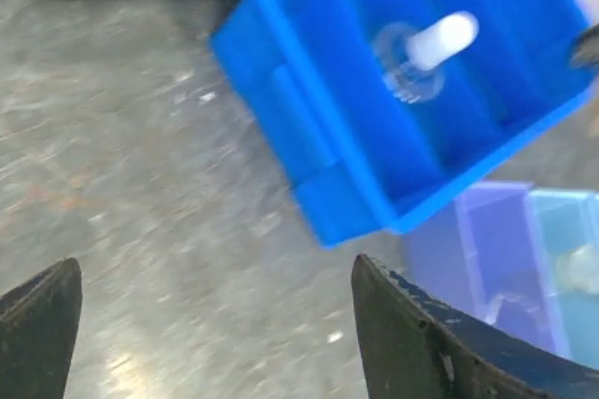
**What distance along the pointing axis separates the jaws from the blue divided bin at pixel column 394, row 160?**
Something like 0.237 m.

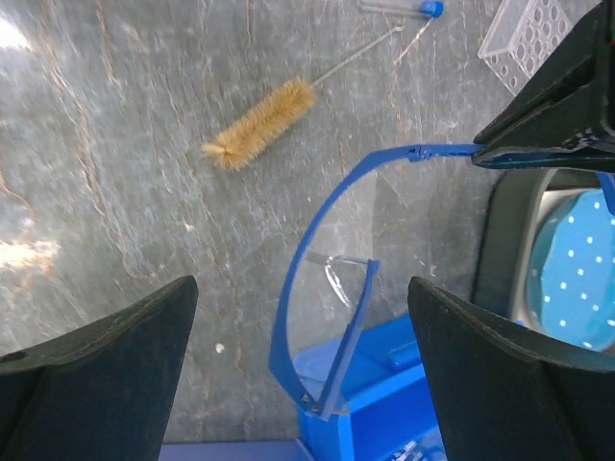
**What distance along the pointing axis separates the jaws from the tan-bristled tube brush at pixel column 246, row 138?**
Something like 0.127 m.

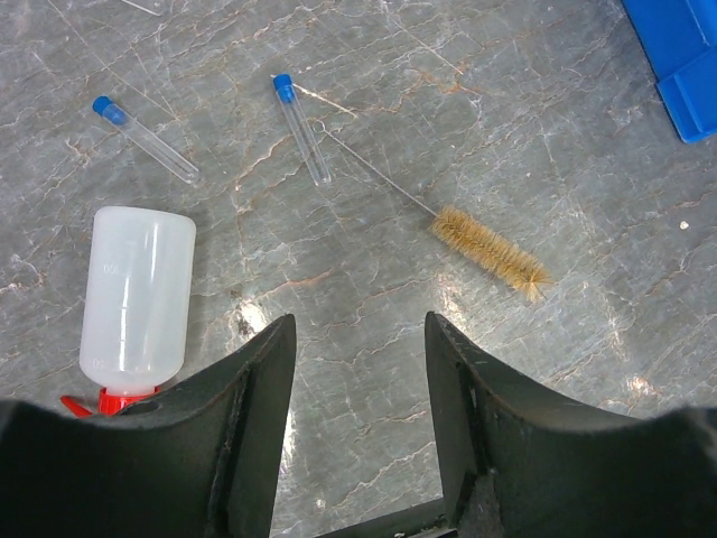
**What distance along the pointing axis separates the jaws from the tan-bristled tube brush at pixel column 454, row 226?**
Something like 0.143 m.

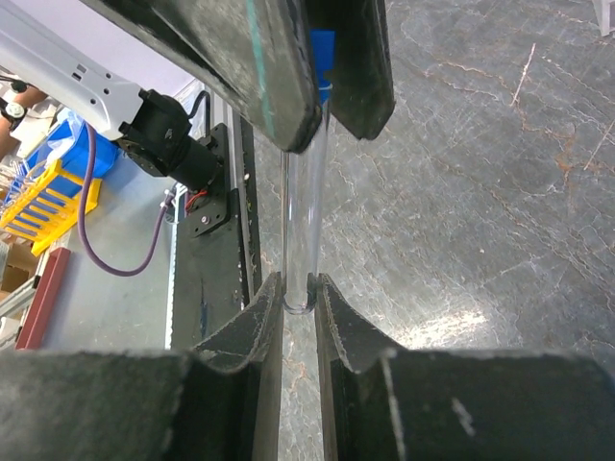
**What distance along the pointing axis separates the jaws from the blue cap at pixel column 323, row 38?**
Something like 0.011 m.

